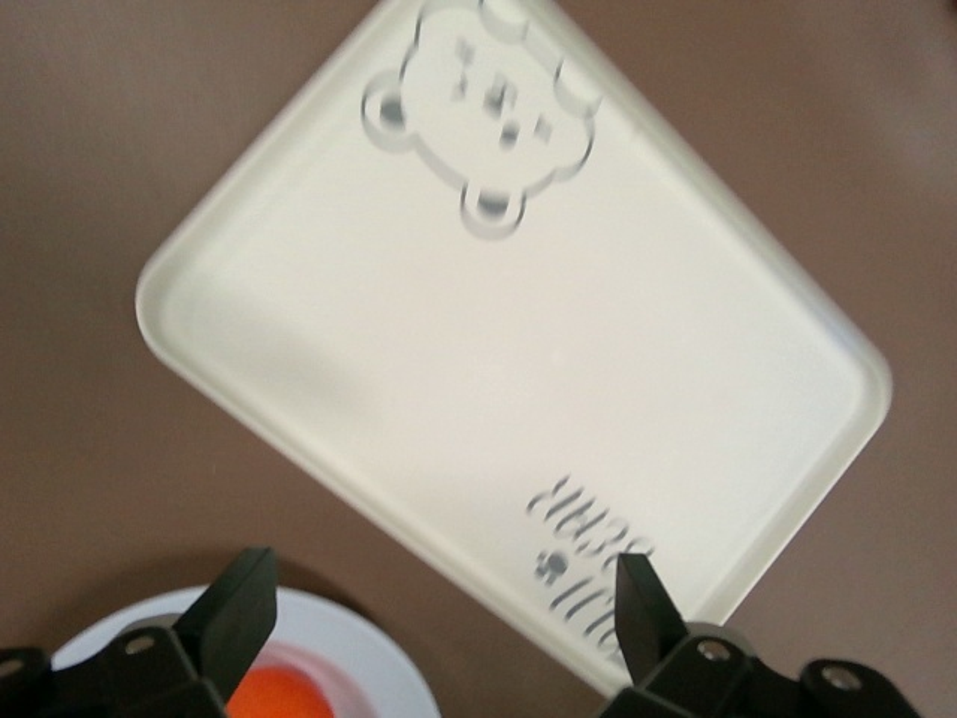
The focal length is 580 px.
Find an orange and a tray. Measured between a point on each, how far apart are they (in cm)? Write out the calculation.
Orange: pixel (277, 697), depth ≈ 30.3 cm
Tray: pixel (509, 343), depth ≈ 32.1 cm
Offset across the image ≈ 22.4 cm
Depth offset = 32.1 - 30.3 = 1.8 cm
Distance = √(offset across the image² + depth offset²) = √(22.4² + 1.8²) = 22.5 cm
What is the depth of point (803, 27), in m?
0.34
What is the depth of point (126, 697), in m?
0.09
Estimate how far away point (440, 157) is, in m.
0.31
